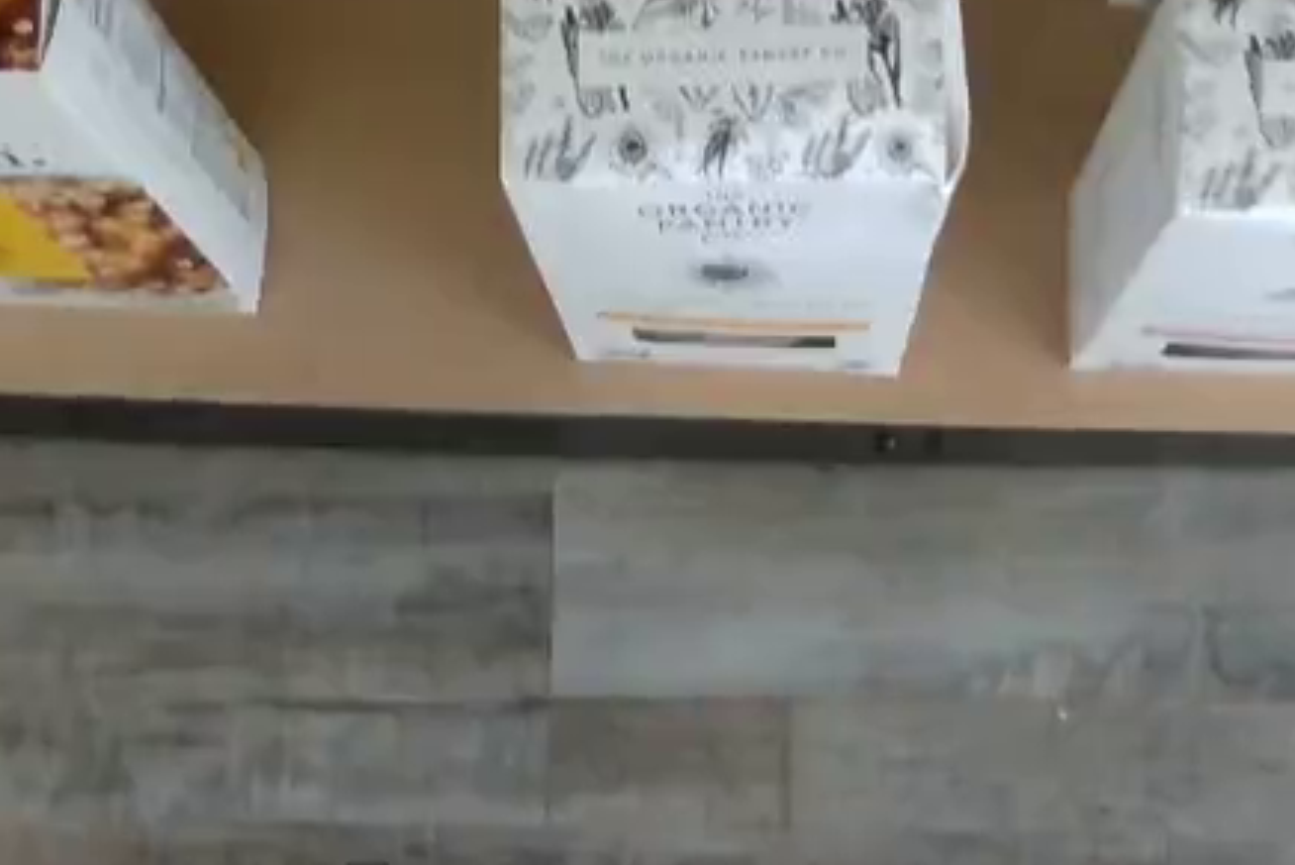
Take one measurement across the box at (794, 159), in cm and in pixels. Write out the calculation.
Physical size ≈ 12.3 cm
Edges: (503, 159), (963, 159)
Size in the image = 963 - 503 = 460 px
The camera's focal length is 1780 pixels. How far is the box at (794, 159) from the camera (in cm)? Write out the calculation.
Distance = focal length * physical size / size in the image = 1780 * 12.3 / 460 = 47.6 cm
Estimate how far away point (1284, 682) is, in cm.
71.1
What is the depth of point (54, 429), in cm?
73.2
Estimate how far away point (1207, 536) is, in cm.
71.9
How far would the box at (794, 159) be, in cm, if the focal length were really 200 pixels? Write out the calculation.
Distance = focal length * physical size / size in the image = 200 * 12.3 / 460 = 5.3 cm
